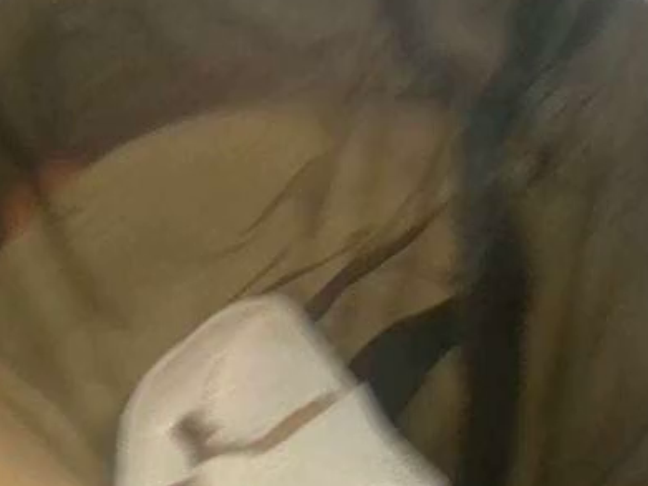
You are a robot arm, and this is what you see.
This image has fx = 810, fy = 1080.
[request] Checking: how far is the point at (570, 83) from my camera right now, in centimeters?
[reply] 21 cm
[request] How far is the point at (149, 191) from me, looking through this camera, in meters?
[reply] 0.26 m
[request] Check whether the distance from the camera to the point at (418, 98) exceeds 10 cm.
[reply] yes
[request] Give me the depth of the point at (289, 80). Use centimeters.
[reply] 24 cm
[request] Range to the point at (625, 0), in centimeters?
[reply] 18 cm
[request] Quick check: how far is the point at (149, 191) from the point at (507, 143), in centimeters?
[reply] 11 cm
